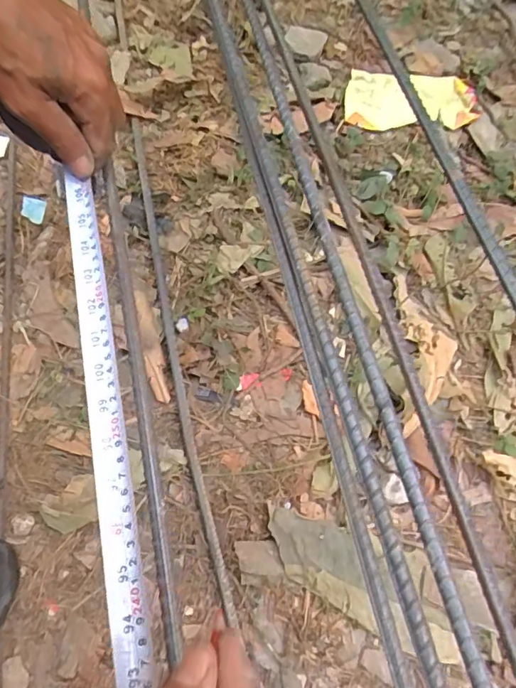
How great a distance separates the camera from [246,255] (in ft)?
1.89

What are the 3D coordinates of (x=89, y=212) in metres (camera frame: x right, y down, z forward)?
(-0.123, -0.096, 0.359)

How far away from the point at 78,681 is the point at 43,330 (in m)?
0.34

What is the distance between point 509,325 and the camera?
55.8 cm

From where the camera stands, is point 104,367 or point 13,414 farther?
point 13,414

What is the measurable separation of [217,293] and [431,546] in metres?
0.37

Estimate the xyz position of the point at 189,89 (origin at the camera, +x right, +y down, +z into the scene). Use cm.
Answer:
(-9.2, -34.2, 65.7)

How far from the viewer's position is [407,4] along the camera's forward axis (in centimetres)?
71.9

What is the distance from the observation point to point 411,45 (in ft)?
2.25

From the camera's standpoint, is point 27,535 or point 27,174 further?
point 27,174

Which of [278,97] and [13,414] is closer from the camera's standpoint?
[278,97]

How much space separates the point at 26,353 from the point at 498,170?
61.3cm

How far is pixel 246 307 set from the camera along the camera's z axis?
1.839 ft

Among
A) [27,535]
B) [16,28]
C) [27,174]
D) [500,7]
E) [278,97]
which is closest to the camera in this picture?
[16,28]

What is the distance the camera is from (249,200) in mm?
597

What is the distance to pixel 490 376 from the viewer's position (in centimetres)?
52.8

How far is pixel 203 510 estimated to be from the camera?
46.3 cm

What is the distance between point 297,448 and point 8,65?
39.0 centimetres

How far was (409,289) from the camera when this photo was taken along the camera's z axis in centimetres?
57.3

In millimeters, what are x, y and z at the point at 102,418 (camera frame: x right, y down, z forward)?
(-98, 47, 308)

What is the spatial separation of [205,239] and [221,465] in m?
0.27

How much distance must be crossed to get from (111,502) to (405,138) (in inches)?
23.11

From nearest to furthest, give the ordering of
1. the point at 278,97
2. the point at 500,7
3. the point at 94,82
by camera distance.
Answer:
the point at 94,82 → the point at 278,97 → the point at 500,7
